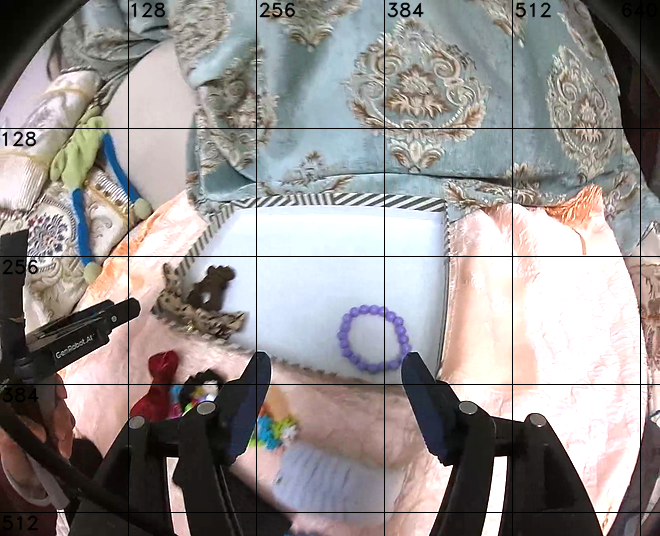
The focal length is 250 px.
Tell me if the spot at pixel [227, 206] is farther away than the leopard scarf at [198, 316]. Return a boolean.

true

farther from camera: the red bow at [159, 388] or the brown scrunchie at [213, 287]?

The brown scrunchie is deeper.

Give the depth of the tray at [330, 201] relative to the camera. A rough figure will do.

Around 0.33 m.

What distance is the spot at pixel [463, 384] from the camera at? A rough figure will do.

It's 0.17 m away.

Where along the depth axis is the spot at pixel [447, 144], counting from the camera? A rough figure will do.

The spot at pixel [447, 144] sits about 0.30 m away.

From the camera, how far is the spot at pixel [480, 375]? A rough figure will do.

That's 0.17 m.

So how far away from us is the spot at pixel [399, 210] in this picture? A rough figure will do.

Depth: 0.31 m.

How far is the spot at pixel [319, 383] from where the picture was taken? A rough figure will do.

I'd estimate 0.21 m.

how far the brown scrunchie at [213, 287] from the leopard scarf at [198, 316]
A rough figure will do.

approx 0.05 m

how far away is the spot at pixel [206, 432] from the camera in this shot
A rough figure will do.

Close to 0.06 m.

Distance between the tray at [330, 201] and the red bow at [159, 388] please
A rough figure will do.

That's roughly 0.31 m.

